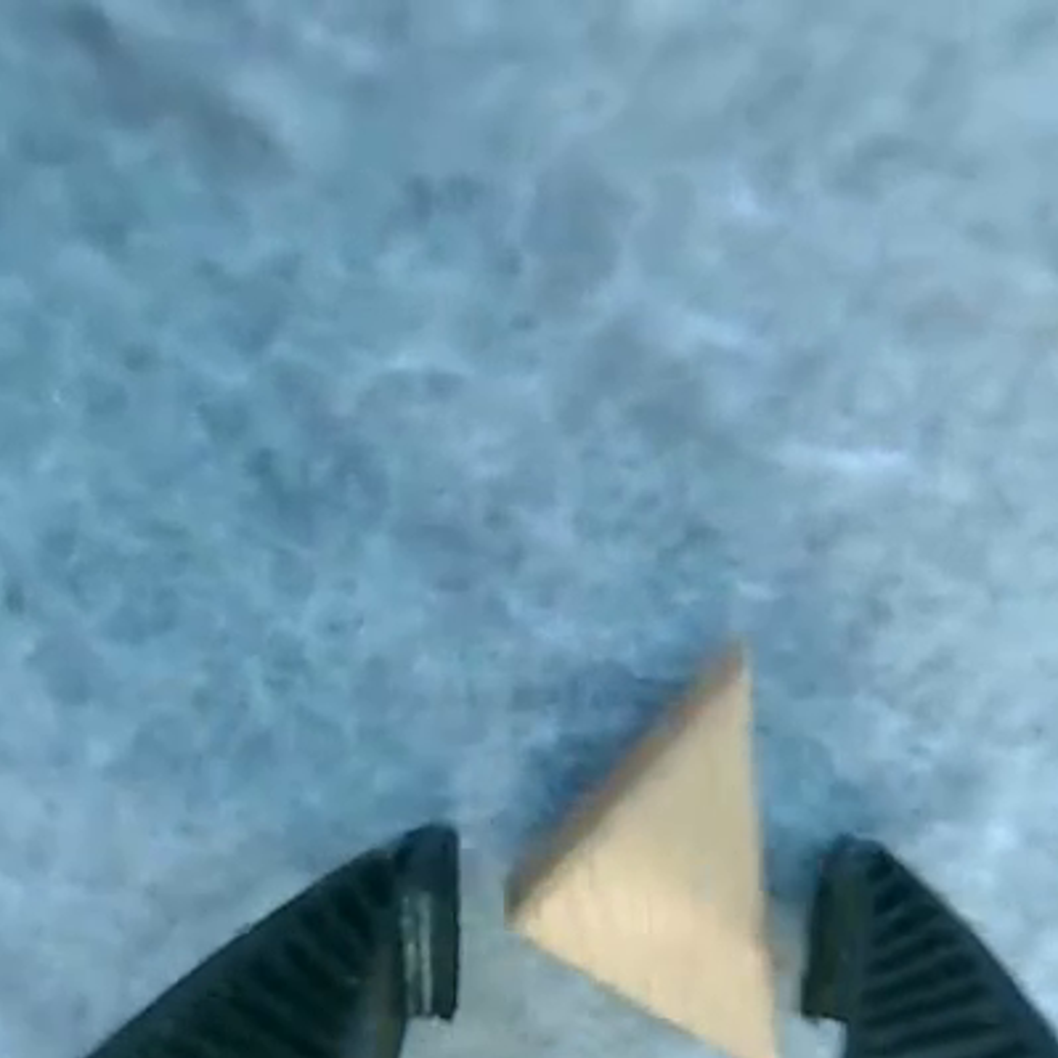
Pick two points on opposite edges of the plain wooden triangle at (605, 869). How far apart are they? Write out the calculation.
Actual size ≈ 2.3 cm
Endpoints: (512, 877), (761, 858)
Size in the image = √((761 - 512)² + (877 - 858)²) = 250 px
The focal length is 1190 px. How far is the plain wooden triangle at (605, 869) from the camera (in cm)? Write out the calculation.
Distance from the camera = focal length · actual size / size in the image = 1190 · 2.3 / 250 = 10.9 cm
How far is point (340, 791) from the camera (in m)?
0.114
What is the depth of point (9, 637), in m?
0.107
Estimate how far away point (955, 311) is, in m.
0.090
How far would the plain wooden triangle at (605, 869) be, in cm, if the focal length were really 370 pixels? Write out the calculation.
Distance from the camera = focal length · actual size / size in the image = 370 · 2.3 / 250 = 3.4 cm
